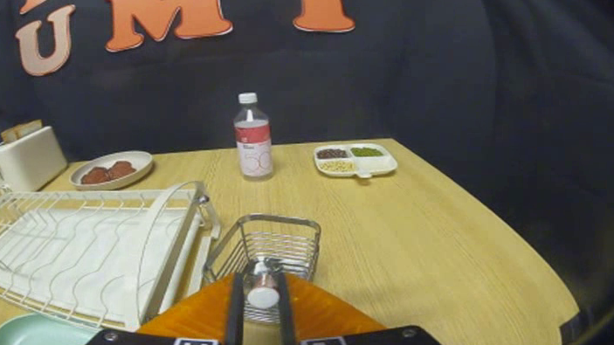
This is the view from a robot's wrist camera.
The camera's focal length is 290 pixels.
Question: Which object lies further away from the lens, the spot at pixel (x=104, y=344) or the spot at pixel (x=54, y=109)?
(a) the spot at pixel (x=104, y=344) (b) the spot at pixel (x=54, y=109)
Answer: b

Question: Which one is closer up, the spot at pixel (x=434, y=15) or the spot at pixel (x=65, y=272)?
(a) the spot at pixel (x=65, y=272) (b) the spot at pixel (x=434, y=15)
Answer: a

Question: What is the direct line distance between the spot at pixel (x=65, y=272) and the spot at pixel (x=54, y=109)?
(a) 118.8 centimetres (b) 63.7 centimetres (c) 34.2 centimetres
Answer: b

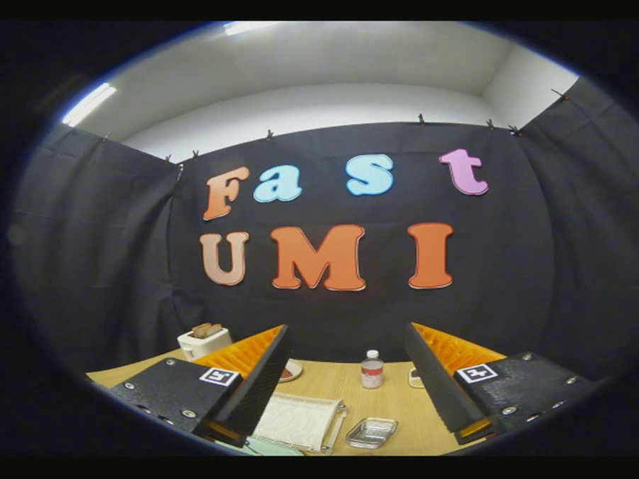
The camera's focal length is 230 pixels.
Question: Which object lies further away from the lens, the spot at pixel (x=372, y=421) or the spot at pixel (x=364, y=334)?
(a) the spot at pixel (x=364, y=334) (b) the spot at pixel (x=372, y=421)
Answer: a

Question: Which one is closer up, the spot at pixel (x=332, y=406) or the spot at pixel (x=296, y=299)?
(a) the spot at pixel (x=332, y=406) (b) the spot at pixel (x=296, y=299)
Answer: a

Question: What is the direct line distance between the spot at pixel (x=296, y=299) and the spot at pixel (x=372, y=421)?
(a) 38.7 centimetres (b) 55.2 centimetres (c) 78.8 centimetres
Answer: b

